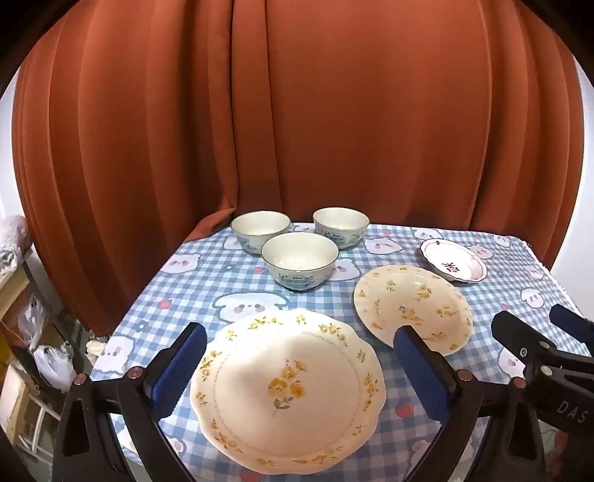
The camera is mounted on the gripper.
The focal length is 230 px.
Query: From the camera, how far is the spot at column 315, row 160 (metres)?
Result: 0.530
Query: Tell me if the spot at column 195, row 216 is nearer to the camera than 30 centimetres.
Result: no
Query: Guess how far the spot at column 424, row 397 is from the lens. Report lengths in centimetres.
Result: 6.9
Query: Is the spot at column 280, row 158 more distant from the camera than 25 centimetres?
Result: yes
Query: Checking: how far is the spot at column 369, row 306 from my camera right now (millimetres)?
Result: 320
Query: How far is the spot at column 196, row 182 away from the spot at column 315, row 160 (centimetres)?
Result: 34.7
